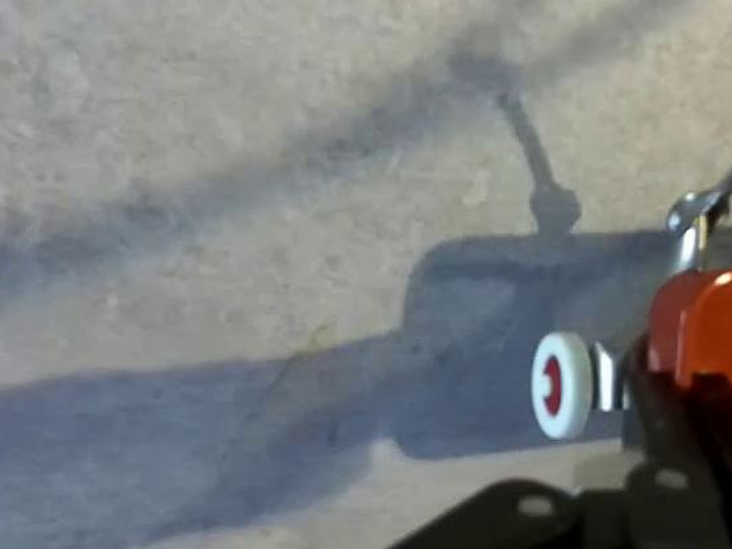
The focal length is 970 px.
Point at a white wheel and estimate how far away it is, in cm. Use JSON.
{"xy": [565, 378], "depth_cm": 19.0}
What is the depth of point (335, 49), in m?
0.181
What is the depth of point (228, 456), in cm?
20.4
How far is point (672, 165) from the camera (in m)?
0.213
